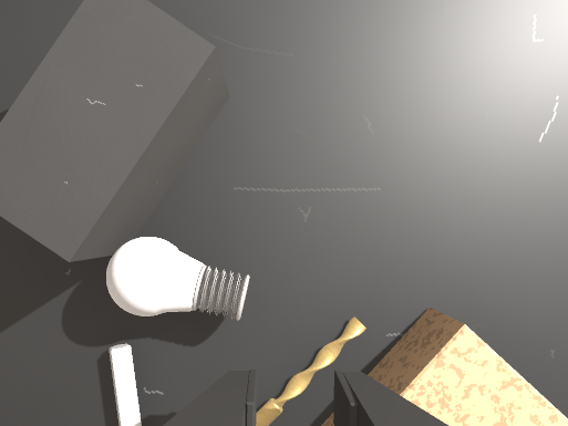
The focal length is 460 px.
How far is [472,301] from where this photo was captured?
0.178 m

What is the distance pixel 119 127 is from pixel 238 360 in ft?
0.319

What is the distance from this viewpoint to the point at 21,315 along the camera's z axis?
172 mm

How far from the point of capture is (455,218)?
179mm

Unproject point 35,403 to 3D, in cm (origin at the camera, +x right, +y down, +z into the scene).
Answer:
(-9.5, 7.3, 17.1)

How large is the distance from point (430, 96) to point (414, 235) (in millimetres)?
54

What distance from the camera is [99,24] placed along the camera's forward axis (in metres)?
0.129

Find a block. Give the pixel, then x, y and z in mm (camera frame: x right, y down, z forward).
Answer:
[101,125], at (-51, -24, 127)

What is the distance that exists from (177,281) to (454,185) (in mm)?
110

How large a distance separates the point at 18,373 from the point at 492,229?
0.625 ft

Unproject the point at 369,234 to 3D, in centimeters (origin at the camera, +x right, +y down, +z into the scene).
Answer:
(3.3, 0.8, 17.8)

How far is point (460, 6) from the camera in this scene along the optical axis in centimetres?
18.2

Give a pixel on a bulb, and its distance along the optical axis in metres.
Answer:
[169, 281], 0.150 metres

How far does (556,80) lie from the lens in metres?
0.183

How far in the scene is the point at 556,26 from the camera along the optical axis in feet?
0.602

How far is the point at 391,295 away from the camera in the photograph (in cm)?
17.7
